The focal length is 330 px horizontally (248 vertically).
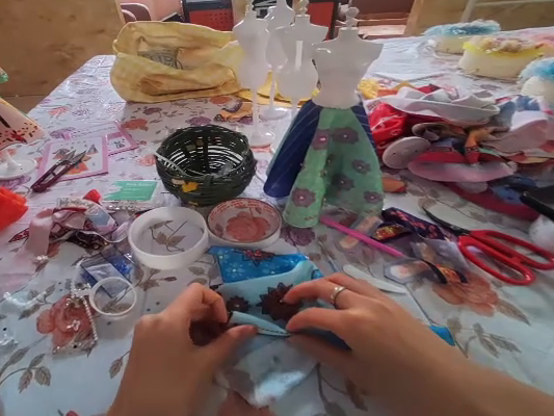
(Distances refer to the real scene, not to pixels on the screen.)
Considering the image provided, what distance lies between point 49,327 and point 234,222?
213 mm

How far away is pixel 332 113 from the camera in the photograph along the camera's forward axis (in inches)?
11.80

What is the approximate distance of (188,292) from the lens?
263 mm

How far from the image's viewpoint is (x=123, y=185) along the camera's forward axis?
1.302 ft

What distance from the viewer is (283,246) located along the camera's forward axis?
37.1cm

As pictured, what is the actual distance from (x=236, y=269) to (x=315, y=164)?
152mm

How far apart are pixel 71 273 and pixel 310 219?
25.2cm

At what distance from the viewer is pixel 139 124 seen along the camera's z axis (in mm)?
572

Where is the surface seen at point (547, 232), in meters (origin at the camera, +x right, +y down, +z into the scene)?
(0.251, 0.024, 0.380)

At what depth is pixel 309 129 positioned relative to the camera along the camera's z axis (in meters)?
0.34

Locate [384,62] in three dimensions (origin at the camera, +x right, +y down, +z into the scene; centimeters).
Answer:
(28.7, -50.8, 85.2)

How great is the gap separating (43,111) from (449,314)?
784 mm

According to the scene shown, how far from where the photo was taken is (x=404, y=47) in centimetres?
96.2

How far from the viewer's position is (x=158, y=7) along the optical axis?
10.066ft

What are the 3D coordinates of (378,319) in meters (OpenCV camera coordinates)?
(0.058, 0.085, 0.238)

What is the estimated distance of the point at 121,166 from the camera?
1.538ft

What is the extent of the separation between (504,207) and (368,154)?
206mm
